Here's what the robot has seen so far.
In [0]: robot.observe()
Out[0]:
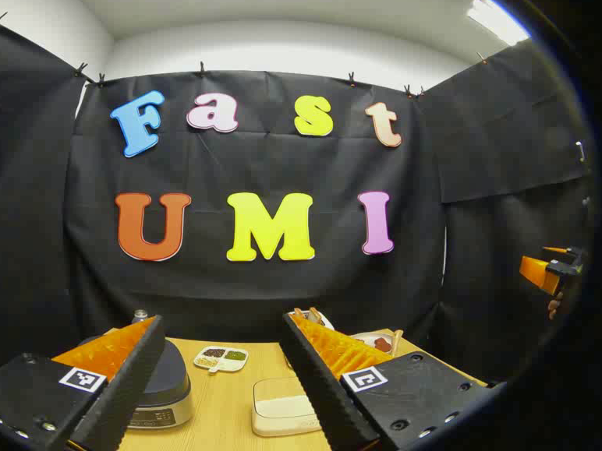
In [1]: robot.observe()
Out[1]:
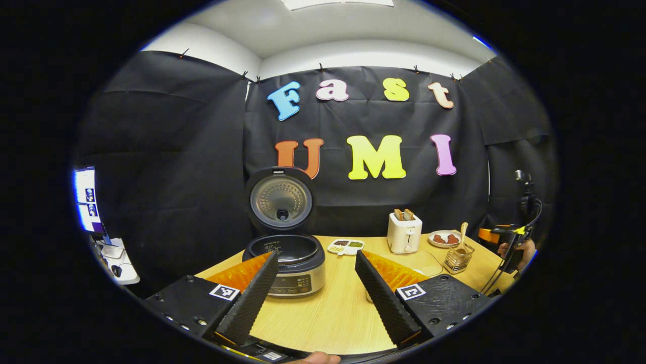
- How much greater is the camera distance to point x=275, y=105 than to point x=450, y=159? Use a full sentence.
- The extra depth of point x=275, y=105 over point x=450, y=159 is 257 millimeters.
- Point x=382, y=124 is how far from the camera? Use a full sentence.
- Point x=382, y=124 appears at a camera distance of 929 millimeters.
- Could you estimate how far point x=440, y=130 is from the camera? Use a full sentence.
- Point x=440, y=130 is at a depth of 831 millimeters.
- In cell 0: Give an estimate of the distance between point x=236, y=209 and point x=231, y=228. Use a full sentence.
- A string stretched from point x=236, y=209 to point x=231, y=228 would measure 88 millimeters.
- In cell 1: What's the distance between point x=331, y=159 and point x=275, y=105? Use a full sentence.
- The real-world distance between point x=331, y=159 and point x=275, y=105 is approximately 661 millimeters.
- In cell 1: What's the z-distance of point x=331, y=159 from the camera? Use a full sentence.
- The depth at point x=331, y=159 is 984 millimeters.
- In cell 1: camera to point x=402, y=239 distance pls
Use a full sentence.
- The z-distance from the camera to point x=402, y=239 is 553 millimeters.
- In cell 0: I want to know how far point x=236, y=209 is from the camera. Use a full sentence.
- Point x=236, y=209 has a depth from the camera of 959 millimeters.
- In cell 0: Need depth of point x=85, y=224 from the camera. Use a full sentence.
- Relative to the camera, point x=85, y=224 sits at a depth of 742 millimeters.
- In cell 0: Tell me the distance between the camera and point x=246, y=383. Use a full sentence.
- Relative to the camera, point x=246, y=383 sits at a depth of 544 millimeters.
